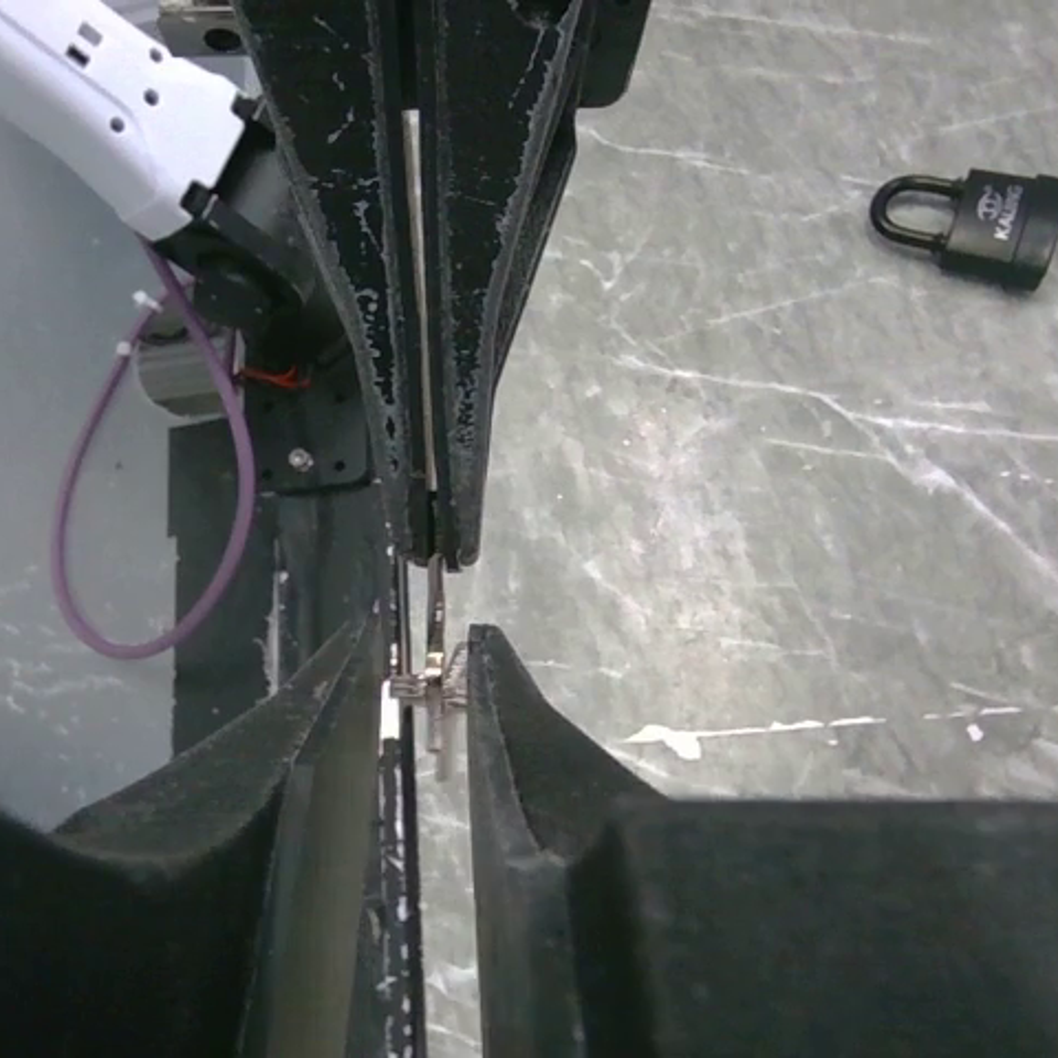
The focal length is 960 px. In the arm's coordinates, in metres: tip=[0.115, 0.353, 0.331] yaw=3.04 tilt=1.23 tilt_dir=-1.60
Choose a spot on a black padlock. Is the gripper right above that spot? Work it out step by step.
Black padlock: at (992, 247)
Spot straight below the gripper: (575, 797)
Error right in the picture ≈ 0.217 m
Error up in the picture ≈ 0.256 m
Picture right, in the arm's axes = (cos(yaw), sin(yaw)) = (cos(3.04), sin(3.04)) = (-0.995, 0.101)
Picture up, in the arm's axes = (-sin(yaw), cos(yaw)) = (-0.101, -0.995)
Move = error right × picture right + error up × picture up = 0.217 × (-0.995, 0.101) + 0.256 × (-0.101, -0.995) = (-0.242, -0.233) m
Goal = tip + move = (0.115, 0.353) + (-0.242, -0.233) = (-0.127, 0.120) m
Distance to move = √((-0.242)² + (-0.233)²) = 0.336 m
Lined up (within 0.02 m)? 0.336 ≥ 0.02, so no
